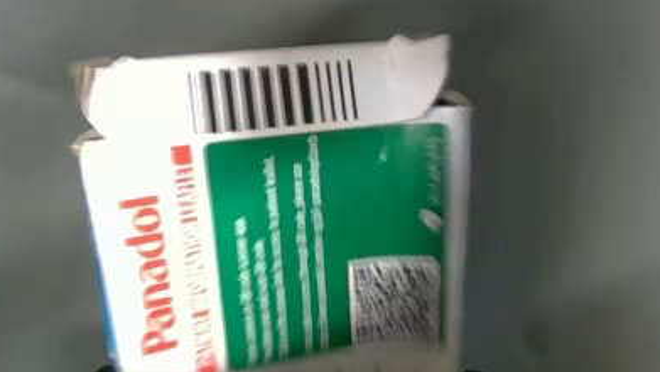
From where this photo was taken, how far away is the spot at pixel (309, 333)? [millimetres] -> 72 millimetres
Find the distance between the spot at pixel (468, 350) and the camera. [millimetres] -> 117 millimetres
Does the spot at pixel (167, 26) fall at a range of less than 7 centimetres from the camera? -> No
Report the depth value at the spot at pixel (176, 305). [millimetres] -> 67 millimetres
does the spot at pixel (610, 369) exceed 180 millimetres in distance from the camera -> No
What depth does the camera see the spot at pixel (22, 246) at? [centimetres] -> 8.8 centimetres
